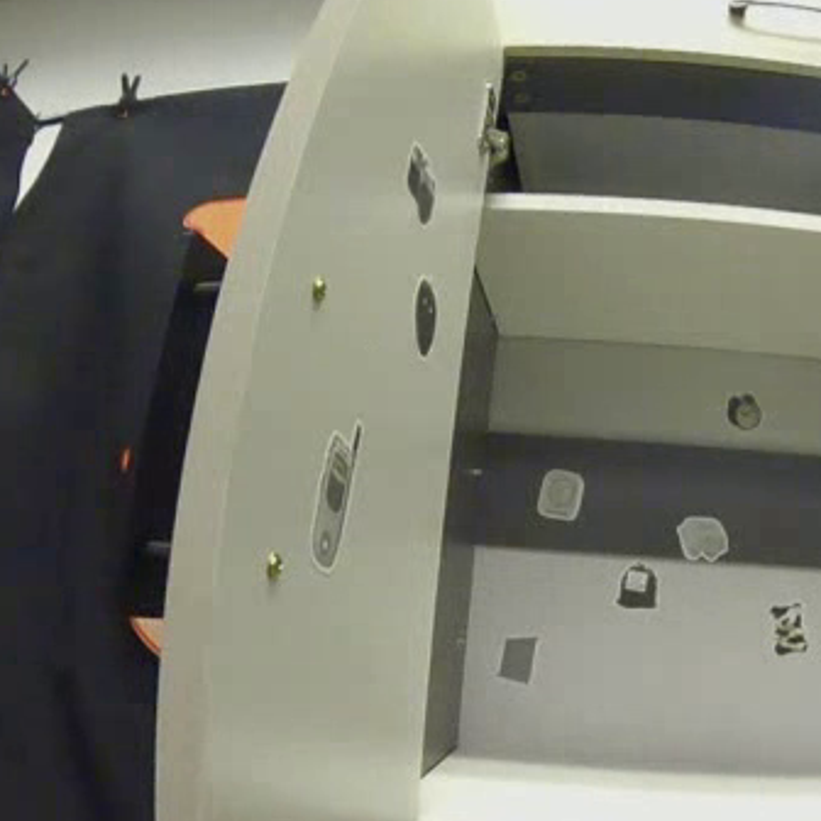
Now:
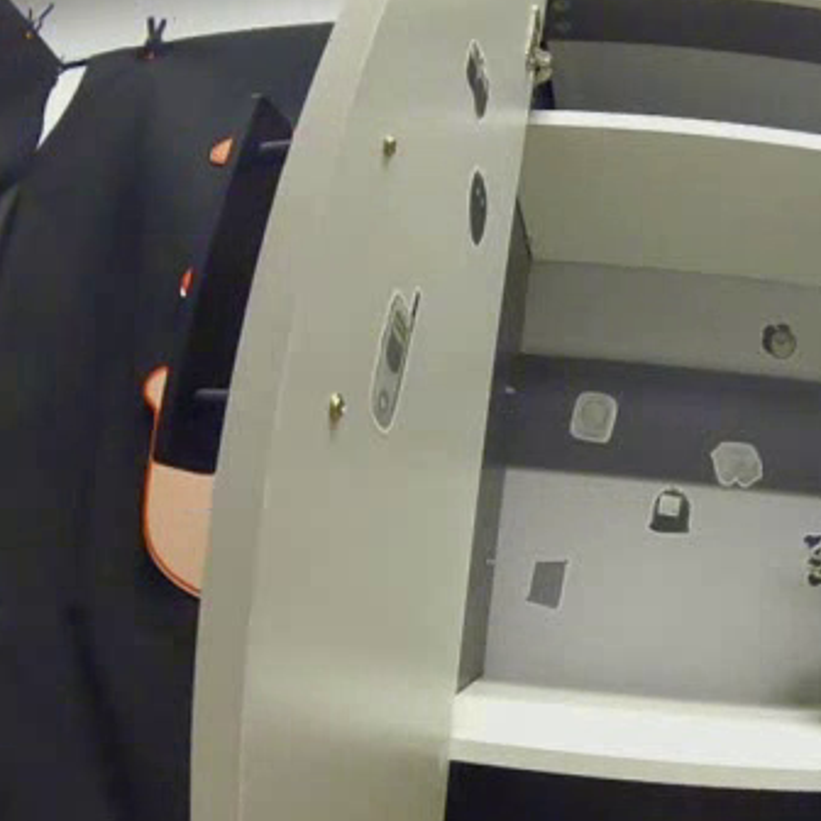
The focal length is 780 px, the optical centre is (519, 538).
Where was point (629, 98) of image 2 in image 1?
[587, 174]
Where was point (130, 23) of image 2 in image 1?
[105, 79]
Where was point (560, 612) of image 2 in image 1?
[531, 687]
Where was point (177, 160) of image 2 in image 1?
[152, 222]
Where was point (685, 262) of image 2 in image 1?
[647, 335]
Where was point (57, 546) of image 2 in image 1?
[42, 611]
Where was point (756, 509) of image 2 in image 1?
[722, 582]
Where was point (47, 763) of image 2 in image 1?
out of view
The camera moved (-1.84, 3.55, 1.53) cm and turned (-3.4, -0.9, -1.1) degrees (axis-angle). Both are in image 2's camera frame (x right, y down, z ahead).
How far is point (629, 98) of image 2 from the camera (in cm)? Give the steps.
Match in image 1: (587, 174)
Lens distortion: too large to triangulate
Estimated depth ≈ 69.6 cm
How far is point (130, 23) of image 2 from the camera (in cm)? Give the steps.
Match in image 1: (105, 79)
Lens distortion: too large to triangulate
Estimated depth ≈ 104.6 cm
